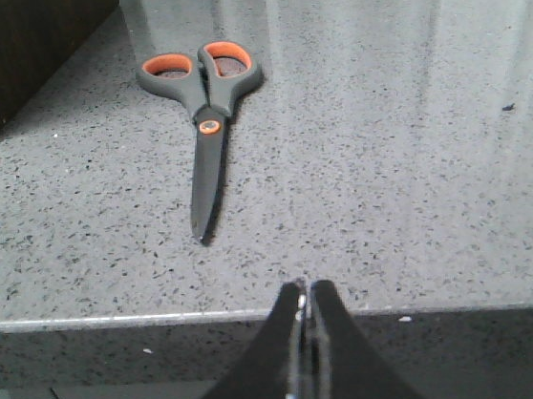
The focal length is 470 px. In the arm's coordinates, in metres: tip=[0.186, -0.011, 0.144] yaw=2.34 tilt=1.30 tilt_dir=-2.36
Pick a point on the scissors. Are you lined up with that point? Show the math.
Scissors: pixel (203, 102)
Going straight down, the gripper lands at: (317, 396)
Gap right in the image ≈ -0.059 m
Gap up in the image ≈ 0.172 m
Image right, in the arm's axes = (cos(yaw), sin(yaw)) = (cos(2.34), sin(2.34)) = (-0.696, 0.718)
Image up, in the arm's axes = (-sin(yaw), cos(yaw)) = (-0.718, -0.696)
Move = gap right * image right + gap up * image up = -0.059 * (-0.696, 0.718) + 0.172 * (-0.718, -0.696) = (-0.082, -0.162) m
New position = tip + move = (0.186, -0.011) + (-0.082, -0.162) = (0.104, -0.173) m
Distance to move = sqrt((-0.082)^2 + (-0.162)^2) = 0.182 m
Lined up (within 0.02 m)? 0.182 >= 0.02, so no
